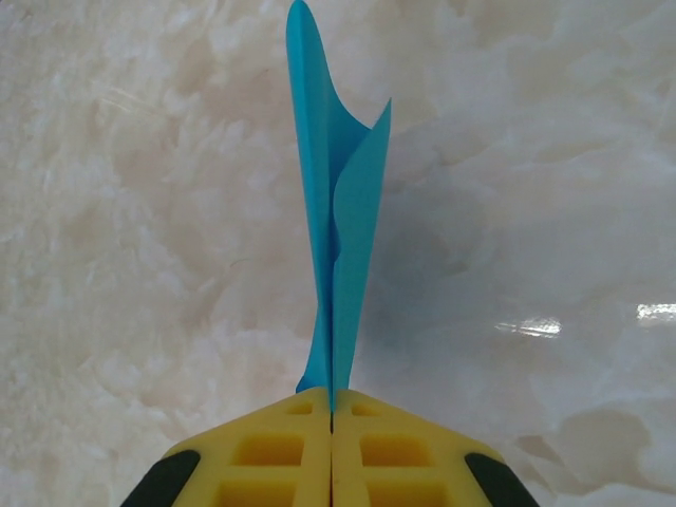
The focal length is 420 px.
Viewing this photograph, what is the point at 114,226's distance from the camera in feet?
0.93

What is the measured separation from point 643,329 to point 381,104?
0.13 meters

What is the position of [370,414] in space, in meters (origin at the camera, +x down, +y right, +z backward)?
(0.030, 0.007, -0.079)

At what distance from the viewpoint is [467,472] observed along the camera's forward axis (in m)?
0.06

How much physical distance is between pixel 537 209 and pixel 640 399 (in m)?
0.07

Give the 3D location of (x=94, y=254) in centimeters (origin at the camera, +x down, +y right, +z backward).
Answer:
(-0.2, -16.9, -29.4)

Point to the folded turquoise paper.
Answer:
(340, 211)

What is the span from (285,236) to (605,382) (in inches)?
5.71

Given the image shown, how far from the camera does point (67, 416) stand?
0.30 meters

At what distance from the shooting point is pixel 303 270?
202mm

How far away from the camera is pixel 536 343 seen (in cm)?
14.9

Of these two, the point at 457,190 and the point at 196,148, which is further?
the point at 196,148

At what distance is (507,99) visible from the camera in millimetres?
160

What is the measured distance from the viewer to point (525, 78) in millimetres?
157

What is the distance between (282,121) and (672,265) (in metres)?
0.17

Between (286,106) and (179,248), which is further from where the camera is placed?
(179,248)

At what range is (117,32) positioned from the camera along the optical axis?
299 millimetres

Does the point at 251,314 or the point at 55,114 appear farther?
the point at 55,114
